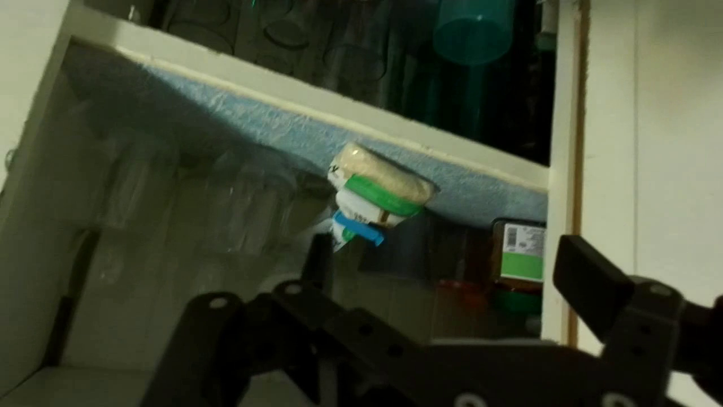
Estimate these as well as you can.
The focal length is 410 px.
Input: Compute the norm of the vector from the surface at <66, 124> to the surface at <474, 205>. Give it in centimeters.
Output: 41.3 cm.
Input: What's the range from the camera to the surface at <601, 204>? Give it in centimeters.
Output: 35.0 cm.
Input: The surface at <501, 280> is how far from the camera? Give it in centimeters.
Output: 51.4 cm.
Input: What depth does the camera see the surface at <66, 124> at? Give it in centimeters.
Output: 33.4 cm.
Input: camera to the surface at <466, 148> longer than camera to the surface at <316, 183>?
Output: No.
